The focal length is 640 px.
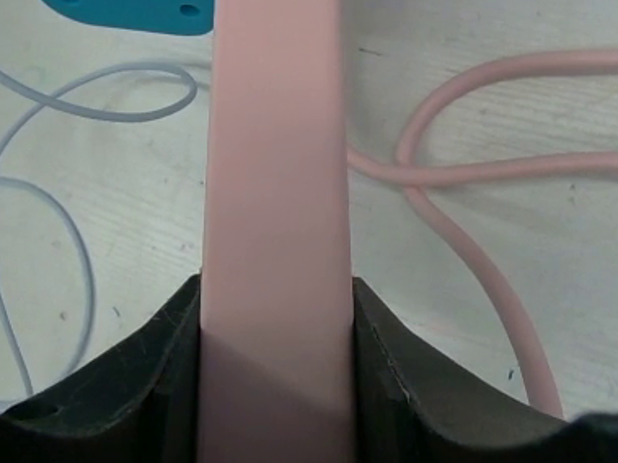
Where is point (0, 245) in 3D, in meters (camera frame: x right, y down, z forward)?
(-0.159, 0.007, 0.324)

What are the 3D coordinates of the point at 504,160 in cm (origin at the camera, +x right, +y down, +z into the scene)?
(7.7, -2.8, 25.4)

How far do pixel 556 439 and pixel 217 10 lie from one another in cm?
11.3

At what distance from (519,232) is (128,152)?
0.18 m

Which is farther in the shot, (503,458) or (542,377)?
(542,377)

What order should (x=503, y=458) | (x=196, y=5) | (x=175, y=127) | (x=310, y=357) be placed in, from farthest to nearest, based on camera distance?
1. (x=175, y=127)
2. (x=196, y=5)
3. (x=310, y=357)
4. (x=503, y=458)

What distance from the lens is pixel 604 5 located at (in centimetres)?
24.1

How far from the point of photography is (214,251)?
11.5 cm

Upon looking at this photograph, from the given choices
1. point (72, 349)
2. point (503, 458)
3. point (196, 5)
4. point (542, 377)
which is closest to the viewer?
point (503, 458)

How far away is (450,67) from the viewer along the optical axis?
0.26 metres

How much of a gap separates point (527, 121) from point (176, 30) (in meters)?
0.14

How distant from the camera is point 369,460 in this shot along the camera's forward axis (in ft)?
0.36

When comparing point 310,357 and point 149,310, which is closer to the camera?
point 310,357

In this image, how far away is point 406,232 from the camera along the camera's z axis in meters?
0.27

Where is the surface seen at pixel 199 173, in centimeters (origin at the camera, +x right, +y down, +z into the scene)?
(-5.0, -2.6, 29.1)

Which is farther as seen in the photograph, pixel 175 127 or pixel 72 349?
pixel 72 349

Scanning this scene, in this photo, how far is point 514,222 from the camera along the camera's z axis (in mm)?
255

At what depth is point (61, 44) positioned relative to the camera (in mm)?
308

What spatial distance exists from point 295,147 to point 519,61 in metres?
0.16

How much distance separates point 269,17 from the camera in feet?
0.42

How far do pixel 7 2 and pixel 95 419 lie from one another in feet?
1.01

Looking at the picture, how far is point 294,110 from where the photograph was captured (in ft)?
0.41

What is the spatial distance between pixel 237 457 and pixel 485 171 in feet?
0.60
